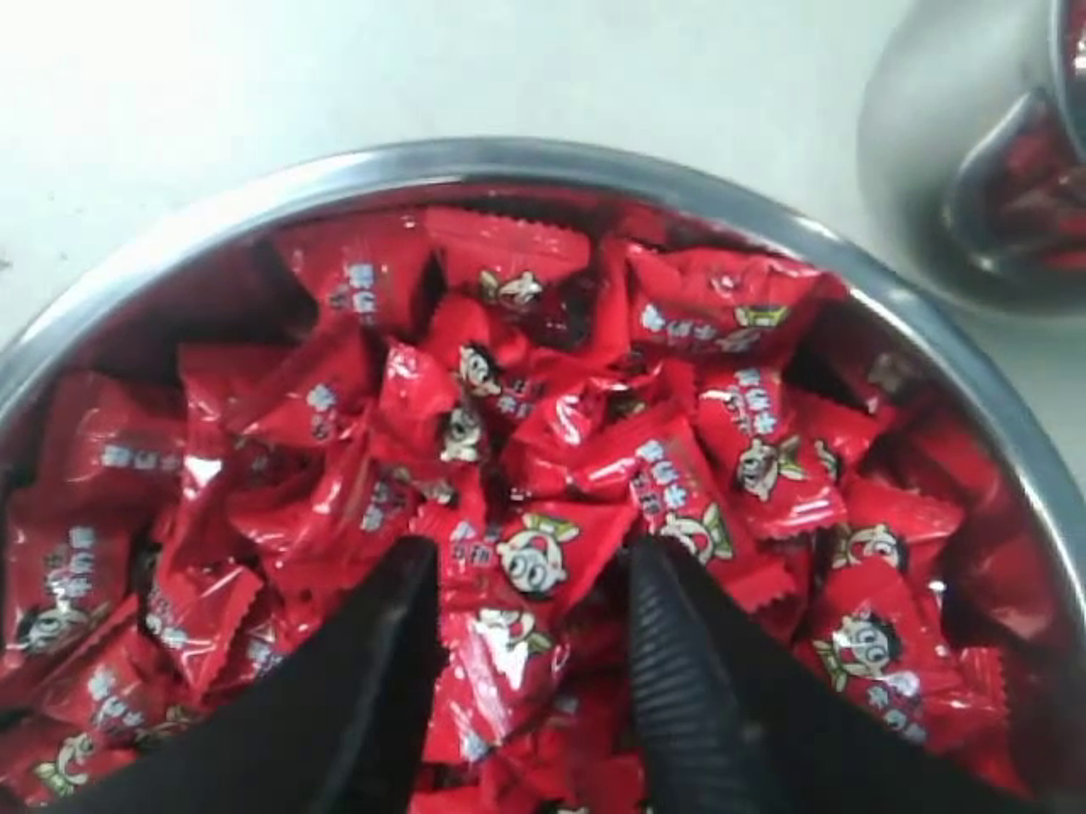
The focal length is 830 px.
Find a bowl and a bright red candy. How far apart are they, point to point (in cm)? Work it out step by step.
Bowl: at (201, 278), depth ~ 15.4 cm
Bright red candy: at (360, 263), depth ~ 15.7 cm
Offset in the image plane ~ 2.9 cm
Depth offset = 15.7 - 15.4 = 0.3 cm
Distance = sqrt(offset in the image plane**2 + depth offset**2) = sqrt(2.9**2 + 0.3**2) = 2.9 cm
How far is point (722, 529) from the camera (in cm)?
15.1
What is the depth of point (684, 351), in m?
0.154
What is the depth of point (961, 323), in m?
0.184
